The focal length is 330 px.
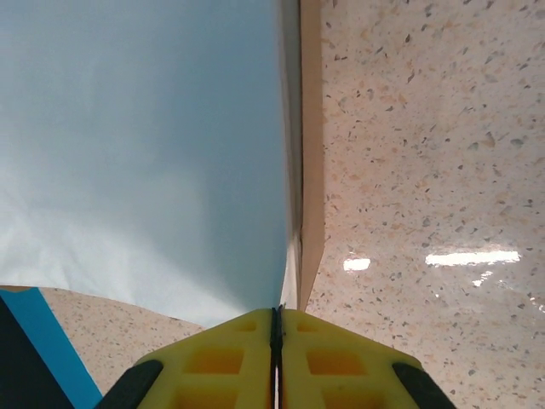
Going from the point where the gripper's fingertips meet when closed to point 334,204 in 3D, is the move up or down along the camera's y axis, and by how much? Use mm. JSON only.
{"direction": "up", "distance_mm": 34}

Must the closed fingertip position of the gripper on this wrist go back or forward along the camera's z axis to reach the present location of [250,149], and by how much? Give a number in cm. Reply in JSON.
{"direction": "forward", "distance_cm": 5.7}

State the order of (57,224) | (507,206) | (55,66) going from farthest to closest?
(57,224)
(55,66)
(507,206)

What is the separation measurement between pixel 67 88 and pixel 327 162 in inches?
5.47

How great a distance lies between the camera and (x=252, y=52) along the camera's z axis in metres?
0.135

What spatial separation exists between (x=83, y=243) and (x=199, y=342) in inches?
6.45

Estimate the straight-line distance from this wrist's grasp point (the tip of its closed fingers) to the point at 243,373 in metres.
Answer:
0.035

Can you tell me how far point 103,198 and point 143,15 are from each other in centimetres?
9.9

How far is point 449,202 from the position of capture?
14.3 centimetres

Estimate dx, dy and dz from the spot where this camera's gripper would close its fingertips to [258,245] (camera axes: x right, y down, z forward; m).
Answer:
(-0.008, -0.014, 0.069)

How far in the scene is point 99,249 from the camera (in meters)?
0.197

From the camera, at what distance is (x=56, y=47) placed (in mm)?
162

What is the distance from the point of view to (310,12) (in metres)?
0.128

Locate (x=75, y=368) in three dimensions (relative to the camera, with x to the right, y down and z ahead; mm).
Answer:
(-192, 160, 319)

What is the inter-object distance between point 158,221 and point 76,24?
0.102 metres

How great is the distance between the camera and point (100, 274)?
0.201m

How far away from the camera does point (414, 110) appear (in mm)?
133

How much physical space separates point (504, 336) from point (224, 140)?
16.6 cm

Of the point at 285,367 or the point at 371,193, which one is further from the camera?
the point at 371,193

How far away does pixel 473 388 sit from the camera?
0.590 feet

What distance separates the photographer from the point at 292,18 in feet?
0.421

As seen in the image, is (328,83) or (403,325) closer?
(328,83)

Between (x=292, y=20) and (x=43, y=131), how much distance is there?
15.0 centimetres

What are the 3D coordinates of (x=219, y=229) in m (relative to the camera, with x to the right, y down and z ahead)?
(-0.027, 0.013, 0.168)

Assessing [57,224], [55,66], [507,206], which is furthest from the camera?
[57,224]

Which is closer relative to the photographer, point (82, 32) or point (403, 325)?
point (82, 32)

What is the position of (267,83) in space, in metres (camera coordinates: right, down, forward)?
(-0.002, -0.050, 0.137)
